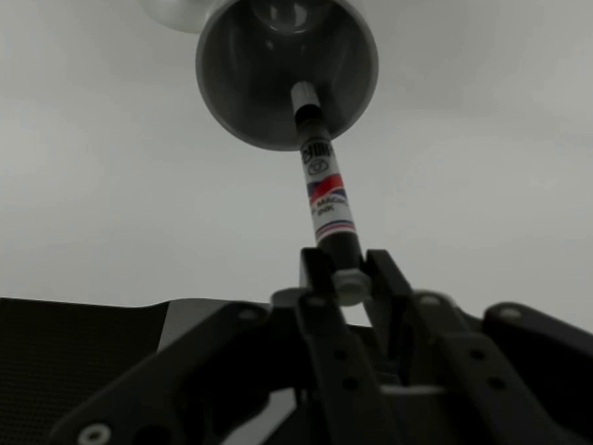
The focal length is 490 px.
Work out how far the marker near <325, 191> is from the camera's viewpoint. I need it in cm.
19.5 cm
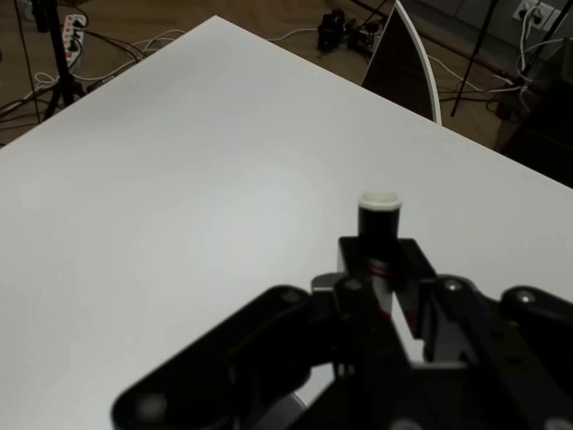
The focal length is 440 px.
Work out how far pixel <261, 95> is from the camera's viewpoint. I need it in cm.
66.8 cm
